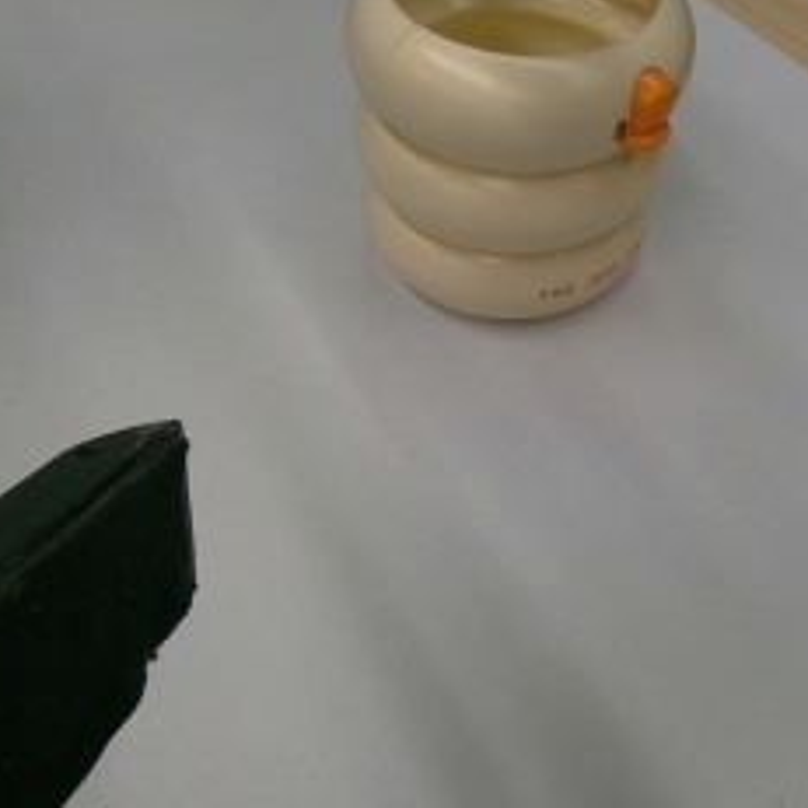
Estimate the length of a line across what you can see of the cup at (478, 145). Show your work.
True size ≈ 9.1 cm
Edge pixels: (362, 145), (666, 145)
Apparent size = 666 − 362 = 304 px
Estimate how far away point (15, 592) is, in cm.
6.1
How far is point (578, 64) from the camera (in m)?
0.195
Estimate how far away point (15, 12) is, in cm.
37.3
